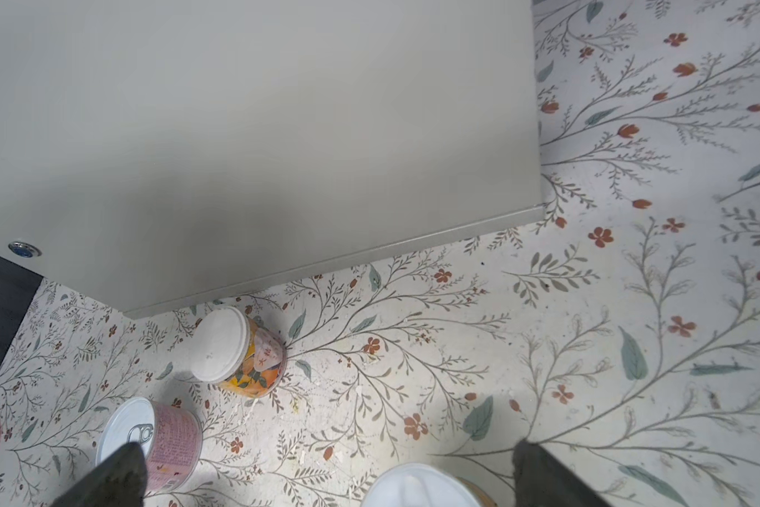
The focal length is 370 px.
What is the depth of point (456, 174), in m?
0.290
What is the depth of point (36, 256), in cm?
40.4
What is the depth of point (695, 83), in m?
0.325
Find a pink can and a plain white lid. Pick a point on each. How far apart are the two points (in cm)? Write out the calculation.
Pink can: pixel (146, 422), depth ≈ 35.4 cm
Plain white lid: pixel (219, 339), depth ≈ 34.1 cm
Difference in the image plane ≈ 10.6 cm
Depth difference = 35.4 − 34.1 = 1.3 cm
Straight-line distance = √(difference in the image plane² + depth difference²) = √(10.6² + 1.3²) = 10.7 cm
